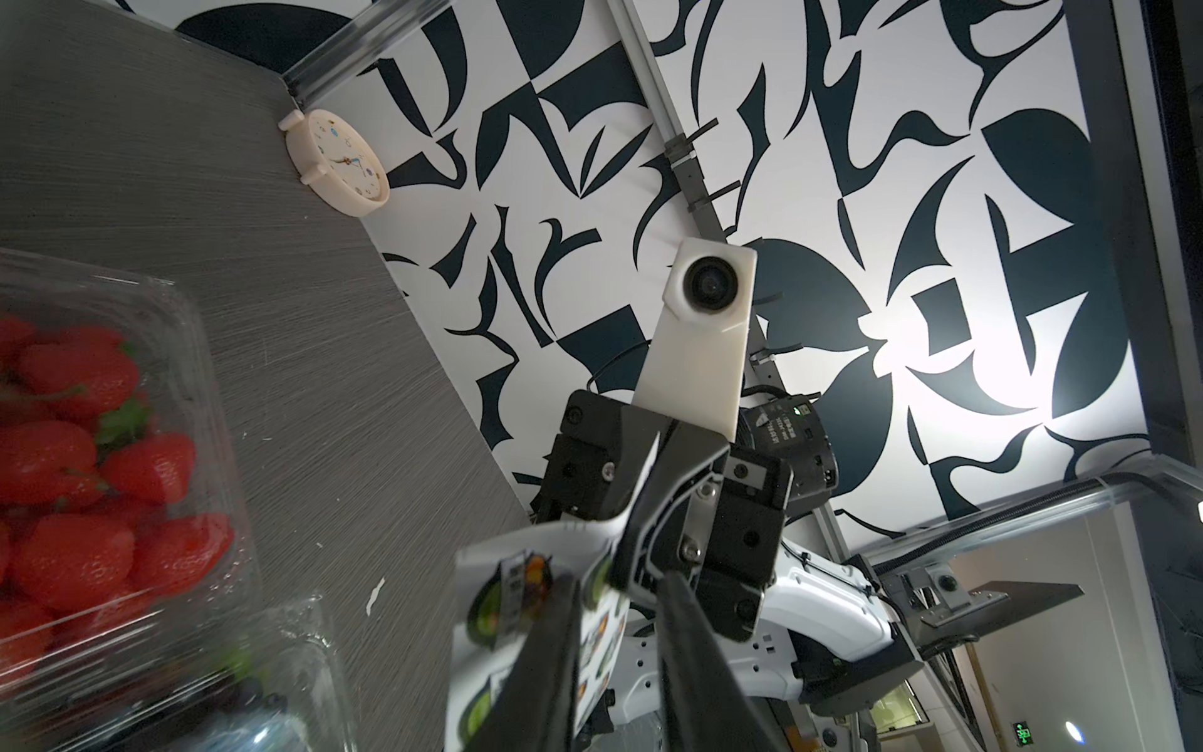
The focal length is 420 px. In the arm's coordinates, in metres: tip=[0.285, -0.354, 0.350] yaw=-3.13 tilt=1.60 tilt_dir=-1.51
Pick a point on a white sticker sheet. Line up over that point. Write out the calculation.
White sticker sheet: at (514, 586)
Spot straight below the gripper: (610, 600)
Gap right in the image ≈ -0.021 m
Gap up in the image ≈ -0.008 m, after correcting for the viewing angle (in raw pixels, the point is above the landing spot)
Image right, in the arm's axes = (cos(yaw), sin(yaw)) = (cos(-3.13), sin(-3.13)) = (-1.000, -0.012)
Image up, in the arm's axes = (-sin(yaw), cos(yaw)) = (0.012, -1.000)
Move = gap right × image right + gap up × image up = -0.021 × (-1.000, -0.012) + (-0.008) × (0.012, -1.000) = (0.021, 0.008) m
New position = tip + move = (0.285, -0.354) + (0.021, 0.008) = (0.306, -0.346) m
Distance to move = √(0.021² + 0.008²) = 0.022 m
Lined up to begin with (within 0.02 m)? 0.022 ≥ 0.02, so no
